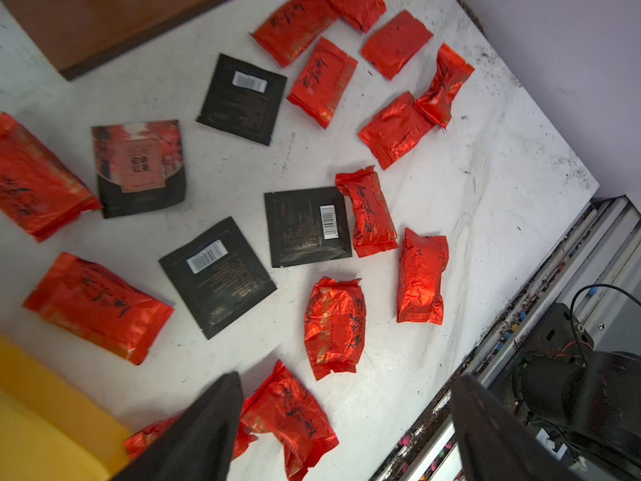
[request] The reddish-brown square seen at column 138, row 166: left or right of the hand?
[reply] left
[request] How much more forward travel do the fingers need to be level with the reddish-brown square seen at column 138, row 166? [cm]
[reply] 21.0
